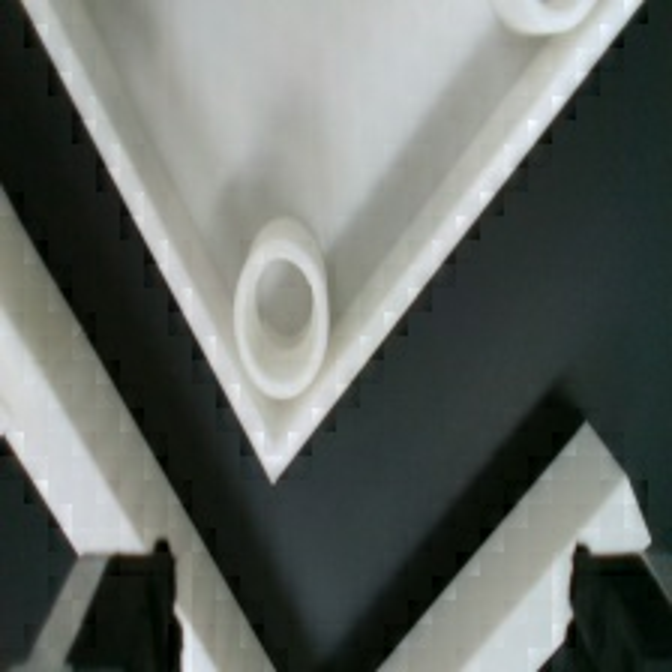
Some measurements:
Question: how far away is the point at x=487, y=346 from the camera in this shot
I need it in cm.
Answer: 19.7 cm.

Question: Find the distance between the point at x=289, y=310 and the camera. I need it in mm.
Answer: 189 mm.

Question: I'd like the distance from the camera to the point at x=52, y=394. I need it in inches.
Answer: 6.5 in.

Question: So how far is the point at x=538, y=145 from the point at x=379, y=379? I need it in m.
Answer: 0.081 m.

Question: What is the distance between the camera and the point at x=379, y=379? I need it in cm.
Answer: 19.7 cm.

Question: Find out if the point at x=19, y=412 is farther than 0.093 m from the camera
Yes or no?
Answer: Yes.

